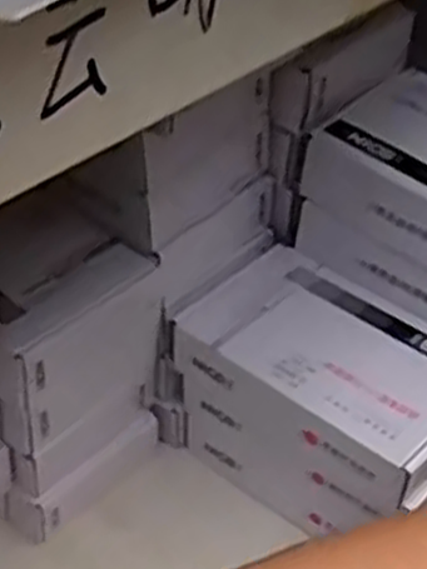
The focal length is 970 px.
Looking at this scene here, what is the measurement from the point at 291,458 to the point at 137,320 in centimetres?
14.4

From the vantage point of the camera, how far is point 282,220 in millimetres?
737

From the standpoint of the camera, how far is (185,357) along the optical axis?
690mm

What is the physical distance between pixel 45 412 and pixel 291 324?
0.19 m

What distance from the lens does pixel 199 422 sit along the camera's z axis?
2.386ft

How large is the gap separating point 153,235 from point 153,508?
20.8 cm

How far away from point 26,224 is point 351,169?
0.22 meters

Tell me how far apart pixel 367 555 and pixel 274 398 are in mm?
272

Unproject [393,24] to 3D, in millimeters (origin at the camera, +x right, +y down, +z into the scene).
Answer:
(126, -179, 714)

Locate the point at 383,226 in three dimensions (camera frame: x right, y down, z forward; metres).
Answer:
(0.115, -0.037, 0.670)

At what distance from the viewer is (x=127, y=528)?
69.1 cm

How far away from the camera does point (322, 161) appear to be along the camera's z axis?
691mm

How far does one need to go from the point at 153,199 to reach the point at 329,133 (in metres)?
0.14

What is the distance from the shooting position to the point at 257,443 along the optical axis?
0.69m

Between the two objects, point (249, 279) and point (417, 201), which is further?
point (249, 279)

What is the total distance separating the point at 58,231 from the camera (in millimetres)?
649

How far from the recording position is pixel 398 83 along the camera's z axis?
0.73 meters

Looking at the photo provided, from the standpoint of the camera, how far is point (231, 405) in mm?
686

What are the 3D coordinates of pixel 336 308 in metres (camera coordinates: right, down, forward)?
(0.086, 0.018, 0.686)
